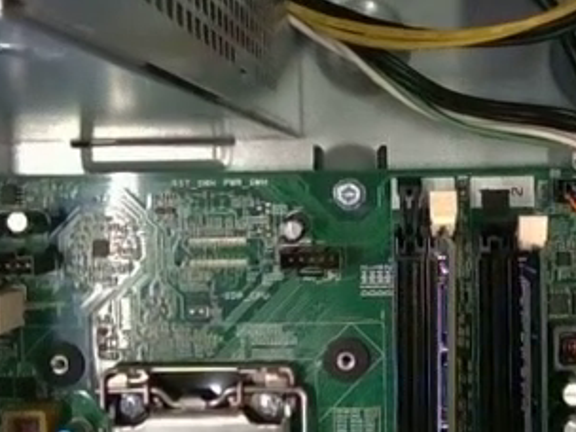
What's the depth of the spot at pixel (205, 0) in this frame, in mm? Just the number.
110
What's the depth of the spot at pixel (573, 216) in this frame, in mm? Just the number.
185
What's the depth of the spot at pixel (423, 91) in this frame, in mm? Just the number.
184
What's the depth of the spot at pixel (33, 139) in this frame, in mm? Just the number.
203
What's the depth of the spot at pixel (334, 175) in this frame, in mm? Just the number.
195
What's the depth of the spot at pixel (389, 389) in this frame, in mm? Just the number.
194
